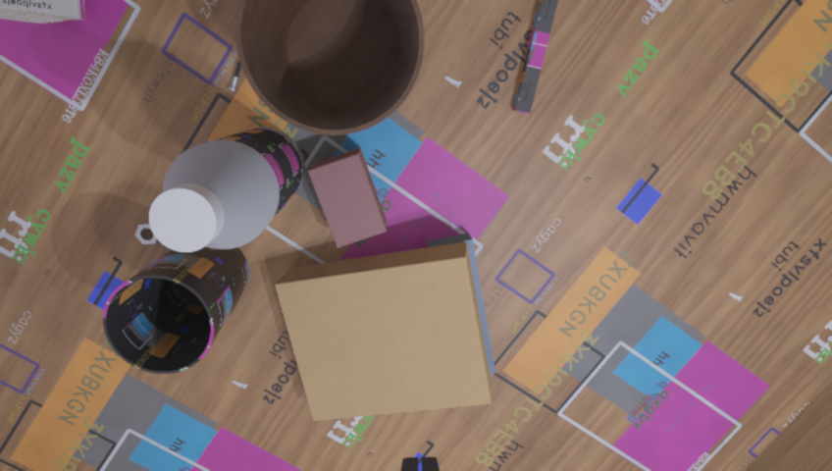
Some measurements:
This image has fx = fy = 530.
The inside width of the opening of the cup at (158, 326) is 64 mm.
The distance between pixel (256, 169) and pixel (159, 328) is 173 mm.
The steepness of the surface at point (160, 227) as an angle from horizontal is 0°.
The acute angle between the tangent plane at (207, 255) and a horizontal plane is 88°.
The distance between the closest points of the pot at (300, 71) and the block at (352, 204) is 23 mm.
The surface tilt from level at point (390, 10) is 80°.
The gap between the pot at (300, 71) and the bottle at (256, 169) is 22 mm.
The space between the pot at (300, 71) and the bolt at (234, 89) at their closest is 31 mm.
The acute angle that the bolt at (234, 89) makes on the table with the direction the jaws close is 68°.
